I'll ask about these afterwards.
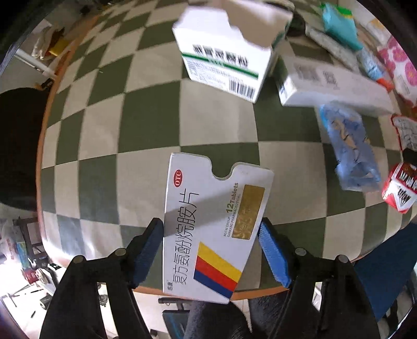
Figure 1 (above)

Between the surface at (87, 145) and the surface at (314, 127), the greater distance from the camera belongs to the surface at (87, 145).
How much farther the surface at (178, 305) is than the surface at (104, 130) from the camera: 25.1 in.
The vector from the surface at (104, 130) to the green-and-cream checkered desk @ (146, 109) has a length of 3.0 in.
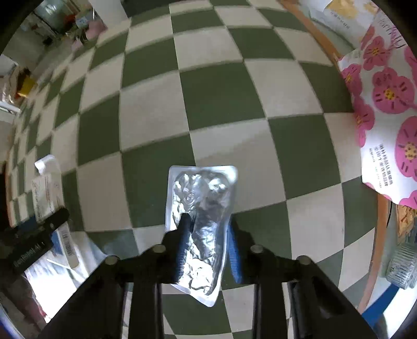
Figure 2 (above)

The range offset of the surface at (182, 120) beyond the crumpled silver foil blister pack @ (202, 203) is 0.9 in.
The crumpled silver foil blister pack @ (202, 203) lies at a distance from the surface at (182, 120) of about 3.2 in.
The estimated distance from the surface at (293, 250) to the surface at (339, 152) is 4.7 in.
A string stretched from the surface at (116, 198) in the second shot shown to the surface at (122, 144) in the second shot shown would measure 2.3 in.
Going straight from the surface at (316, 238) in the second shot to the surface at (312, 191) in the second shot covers 2.0 in.
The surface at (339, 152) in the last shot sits 5.3 in from the camera.
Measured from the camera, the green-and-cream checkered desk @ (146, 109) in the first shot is 7.5 in away.
